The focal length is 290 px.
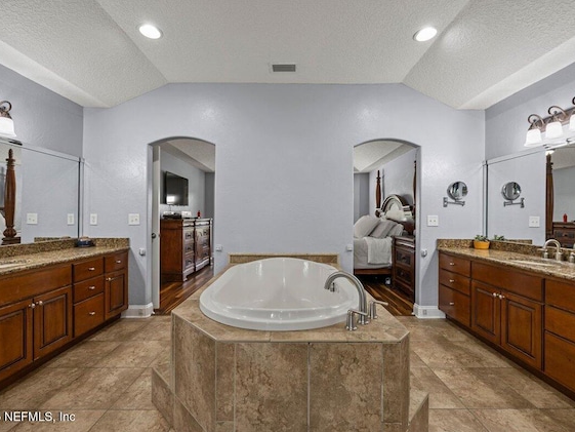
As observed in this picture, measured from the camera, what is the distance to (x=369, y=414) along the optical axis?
1.21 meters

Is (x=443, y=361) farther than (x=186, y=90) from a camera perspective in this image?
No

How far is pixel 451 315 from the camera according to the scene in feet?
9.67

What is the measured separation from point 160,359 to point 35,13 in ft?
8.45

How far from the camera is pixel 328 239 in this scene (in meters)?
3.15

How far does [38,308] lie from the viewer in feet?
6.98

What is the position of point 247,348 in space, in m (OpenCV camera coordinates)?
(-0.17, 0.57, 1.23)

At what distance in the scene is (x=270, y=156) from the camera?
3161 millimetres

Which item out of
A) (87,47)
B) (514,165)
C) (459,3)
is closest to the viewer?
(459,3)

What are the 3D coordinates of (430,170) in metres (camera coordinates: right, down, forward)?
(1.62, -0.51, 3.21)

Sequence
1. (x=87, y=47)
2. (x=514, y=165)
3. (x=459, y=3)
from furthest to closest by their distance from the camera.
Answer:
(x=514, y=165), (x=87, y=47), (x=459, y=3)

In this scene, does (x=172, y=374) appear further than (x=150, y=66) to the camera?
No

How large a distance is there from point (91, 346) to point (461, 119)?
4.40 meters

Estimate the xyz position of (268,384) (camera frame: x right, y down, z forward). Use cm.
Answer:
(-8, 72, 122)

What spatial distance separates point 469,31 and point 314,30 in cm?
124

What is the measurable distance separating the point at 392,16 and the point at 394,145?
3536mm

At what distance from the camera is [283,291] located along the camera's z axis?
274cm

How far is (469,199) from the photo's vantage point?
3.22 meters

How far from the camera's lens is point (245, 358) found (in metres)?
1.23

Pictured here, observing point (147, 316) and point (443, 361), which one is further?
point (147, 316)

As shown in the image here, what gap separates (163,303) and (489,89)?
4.39 metres

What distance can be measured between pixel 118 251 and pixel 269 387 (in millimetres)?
2535

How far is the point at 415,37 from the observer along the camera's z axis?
2.42 m
